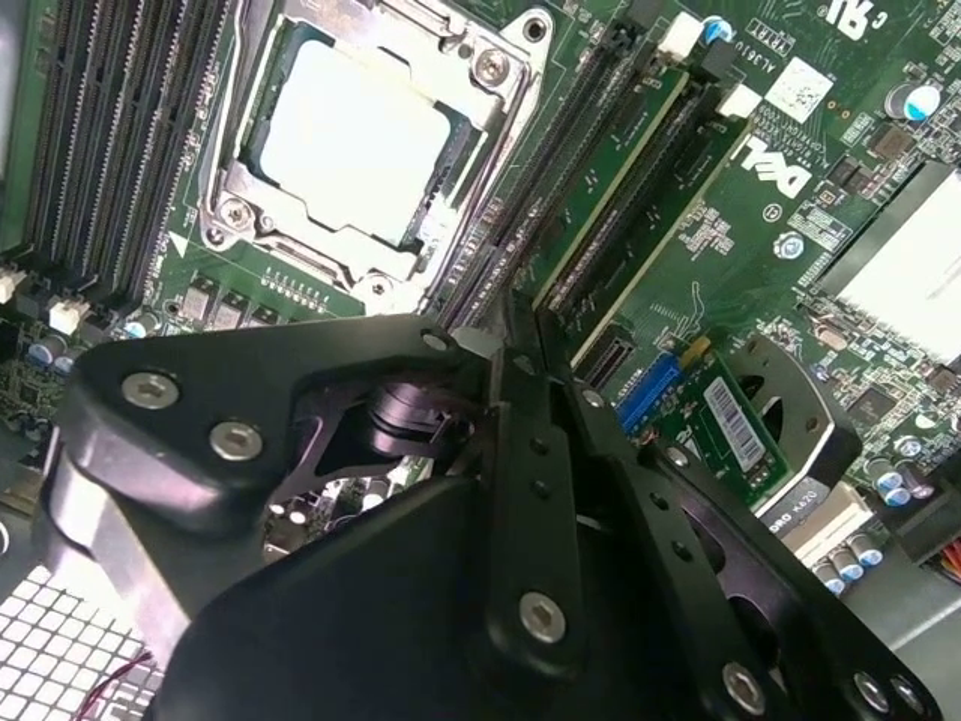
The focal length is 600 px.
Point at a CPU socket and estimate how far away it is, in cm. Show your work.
Location: (388, 108)
Opposite edges: (253, 77), (496, 178)
Size in pixels = √((496 - 253)² + (178 - 77)²) = 263 px
Actual size ≈ 6.9 cm
Distance from the camera = focal length × actual size / size in pixels = 600 × 6.9 / 263 = 15.7 cm
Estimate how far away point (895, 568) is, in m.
0.217
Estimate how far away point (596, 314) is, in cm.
16.6
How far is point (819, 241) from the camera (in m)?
0.170
